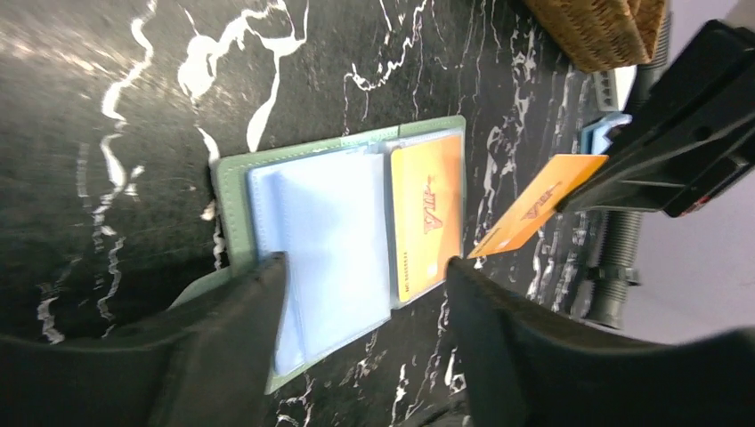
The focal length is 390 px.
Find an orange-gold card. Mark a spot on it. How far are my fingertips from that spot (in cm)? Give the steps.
Where the fingertips would meet: at (364, 263), depth ≈ 14.9 cm
Orange-gold card: at (567, 171), depth ≈ 21.2 cm
Forward = object depth - fingertip depth = 21.2 - 14.9 = 6.3 cm
Right of the fingertips ≈ 11.1 cm
Down from the fingertips ≈ -4.3 cm
Straight-line distance = √(forward² + right² + down²) = √(6.3² + 11.1² + (-4.3)²) = 13.5 cm
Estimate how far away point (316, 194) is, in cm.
16.3
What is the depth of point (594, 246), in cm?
58.3
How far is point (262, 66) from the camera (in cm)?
14.3
